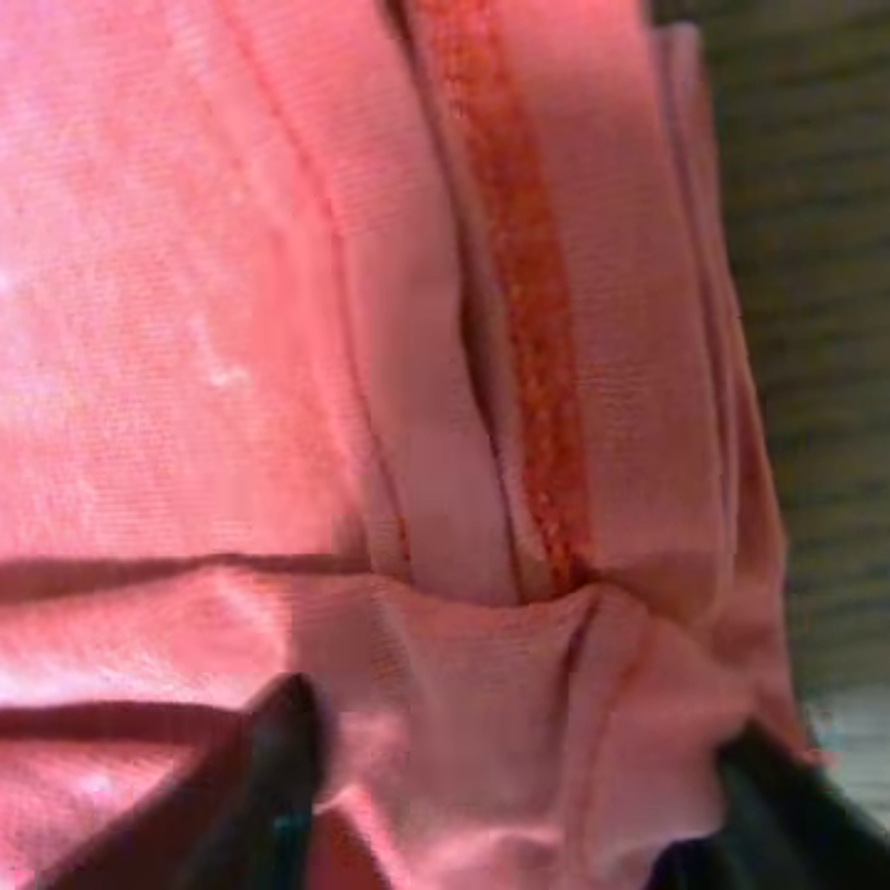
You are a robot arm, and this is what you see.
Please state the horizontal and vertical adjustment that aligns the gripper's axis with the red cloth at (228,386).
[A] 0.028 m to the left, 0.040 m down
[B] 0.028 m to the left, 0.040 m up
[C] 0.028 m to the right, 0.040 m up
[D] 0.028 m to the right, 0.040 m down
B
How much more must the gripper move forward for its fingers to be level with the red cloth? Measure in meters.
0.011 m
